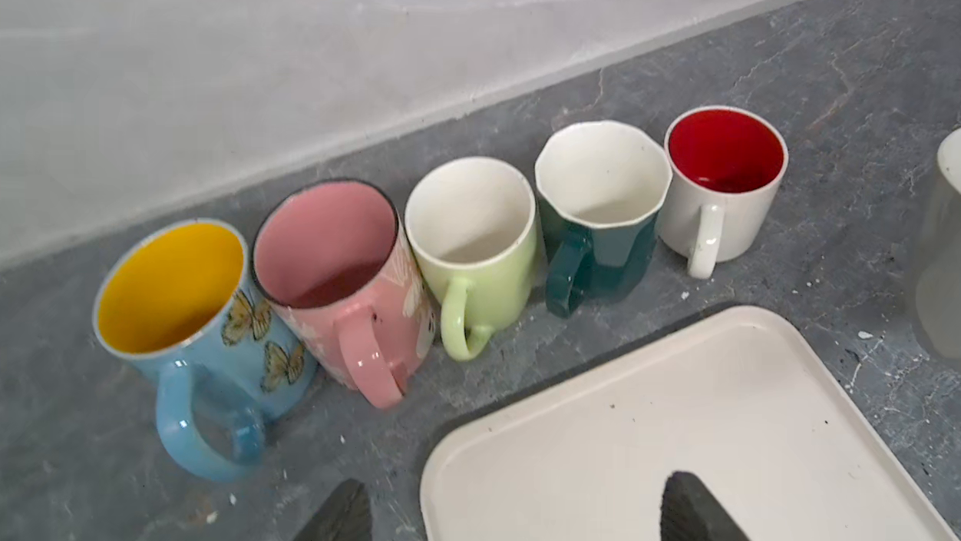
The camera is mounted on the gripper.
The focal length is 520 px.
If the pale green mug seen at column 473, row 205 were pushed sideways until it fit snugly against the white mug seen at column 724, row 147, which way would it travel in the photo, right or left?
Right

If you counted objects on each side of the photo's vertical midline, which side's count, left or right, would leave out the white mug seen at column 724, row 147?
Left

